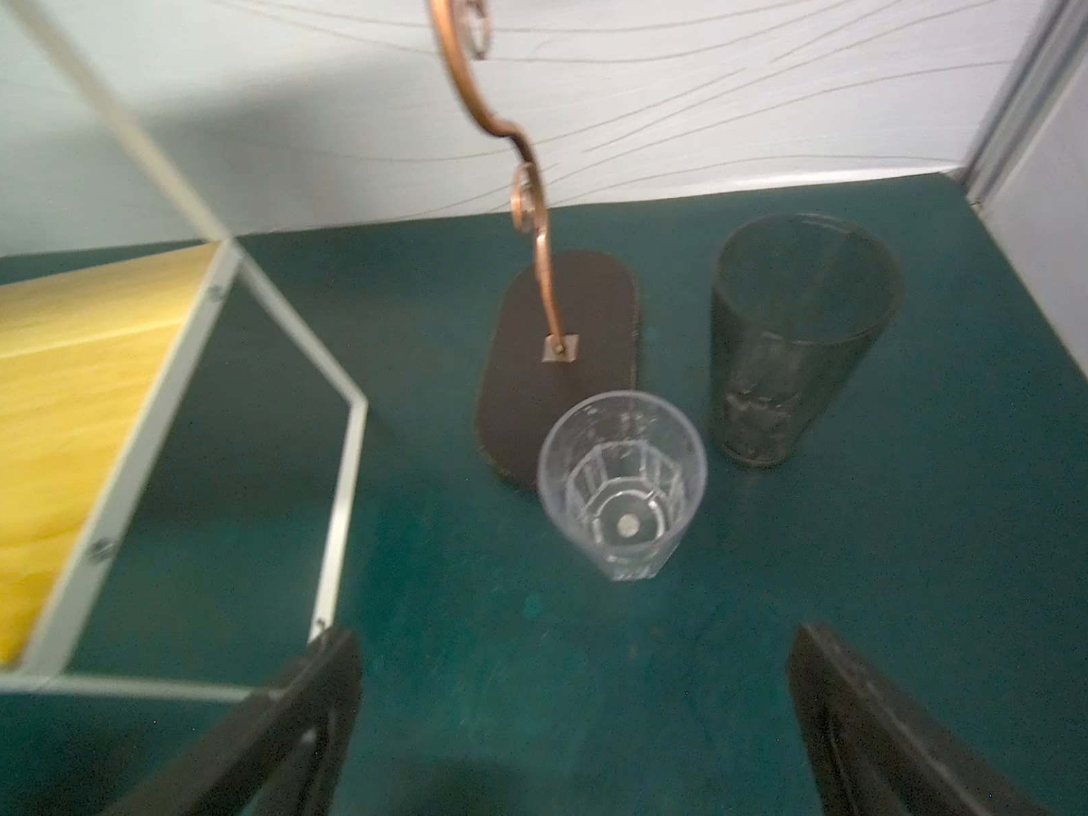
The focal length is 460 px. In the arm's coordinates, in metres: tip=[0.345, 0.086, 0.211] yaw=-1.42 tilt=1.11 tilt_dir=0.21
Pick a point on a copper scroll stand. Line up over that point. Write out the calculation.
Copper scroll stand: at (563, 368)
Spot straight below the gripper: (615, 731)
Offset right in the picture ~ -0.025 m
Offset up in the picture ~ 0.221 m
Picture right, in the arm's axes = (cos(yaw), sin(yaw)) = (cos(-1.42), sin(-1.42)) = (0.150, -0.989)
Picture up, in the arm's axes = (-sin(yaw), cos(yaw)) = (0.989, 0.150)
Move = offset right * picture right + offset up * picture up = -0.025 * (0.150, -0.989) + 0.221 * (0.989, 0.150) = (0.215, 0.058) m
New position = tip + move = (0.345, 0.086) + (0.215, 0.058) = (0.560, 0.144) m
Length of the move = sqrt(0.215**2 + 0.058**2) = 0.223 m
Lined up before the move (within 0.02 m)? 0.223 >= 0.02, so no
